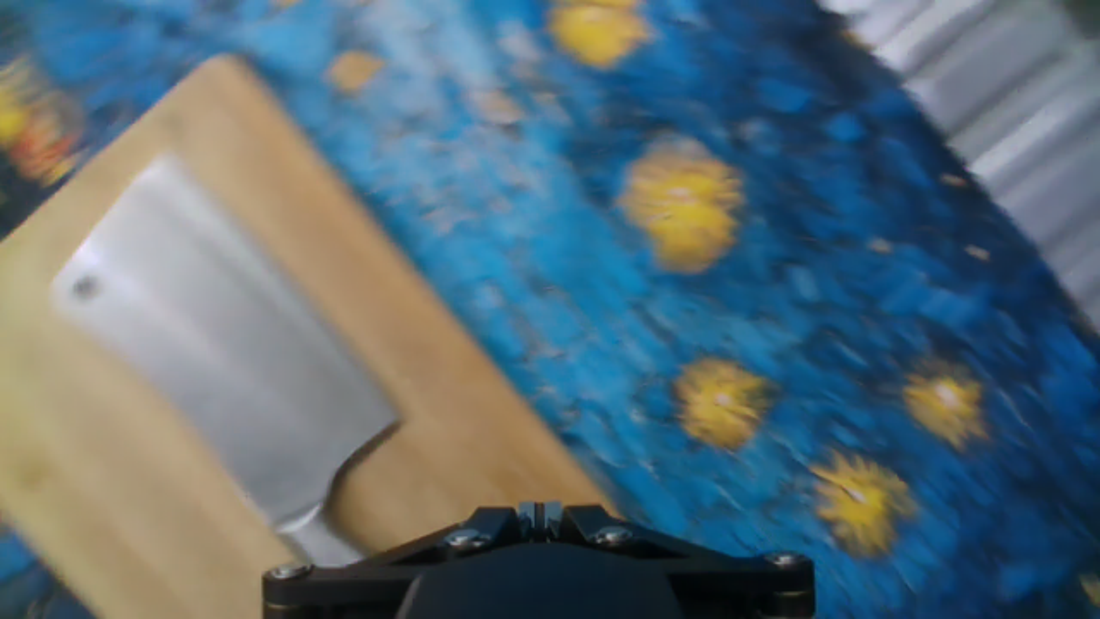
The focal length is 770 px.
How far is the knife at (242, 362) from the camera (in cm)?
37.6
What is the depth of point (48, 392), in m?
0.39
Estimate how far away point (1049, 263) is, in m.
0.41
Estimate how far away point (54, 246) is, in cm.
38.2
